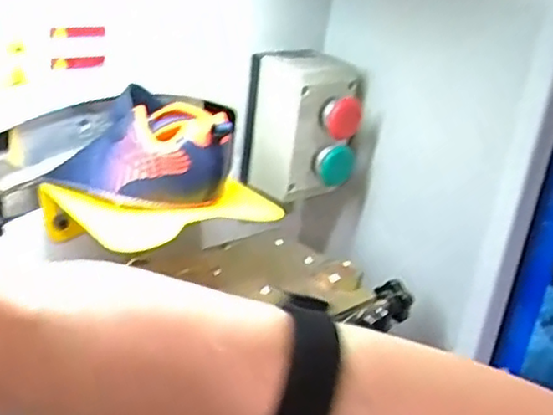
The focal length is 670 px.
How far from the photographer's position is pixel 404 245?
64.0 cm

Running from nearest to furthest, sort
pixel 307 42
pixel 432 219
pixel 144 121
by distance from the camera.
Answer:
pixel 144 121 → pixel 432 219 → pixel 307 42

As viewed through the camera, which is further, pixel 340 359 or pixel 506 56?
pixel 506 56

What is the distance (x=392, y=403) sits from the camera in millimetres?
233

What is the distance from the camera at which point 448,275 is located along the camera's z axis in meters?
0.59

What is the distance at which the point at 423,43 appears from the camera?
1.934ft

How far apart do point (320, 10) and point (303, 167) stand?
169 mm

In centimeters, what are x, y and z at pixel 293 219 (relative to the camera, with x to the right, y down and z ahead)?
(1.9, 1.4, 74.8)

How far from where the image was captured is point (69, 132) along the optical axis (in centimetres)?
54.4

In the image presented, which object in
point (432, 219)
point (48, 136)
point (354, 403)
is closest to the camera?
point (354, 403)

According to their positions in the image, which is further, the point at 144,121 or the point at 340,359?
the point at 144,121

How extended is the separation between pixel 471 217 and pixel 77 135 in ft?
1.09

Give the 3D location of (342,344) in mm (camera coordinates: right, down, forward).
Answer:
(24, 50, 245)

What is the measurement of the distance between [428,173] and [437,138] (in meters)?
0.03

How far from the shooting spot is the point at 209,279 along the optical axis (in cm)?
56.5

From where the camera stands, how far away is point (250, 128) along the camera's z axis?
2.092 feet

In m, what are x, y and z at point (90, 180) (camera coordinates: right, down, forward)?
(-0.136, -0.020, 0.487)

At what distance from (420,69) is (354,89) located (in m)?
0.06

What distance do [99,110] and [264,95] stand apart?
0.15 meters

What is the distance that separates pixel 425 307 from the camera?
0.63 metres

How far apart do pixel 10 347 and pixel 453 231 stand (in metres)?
0.44

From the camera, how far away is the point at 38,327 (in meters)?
0.21

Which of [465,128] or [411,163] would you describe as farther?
[411,163]
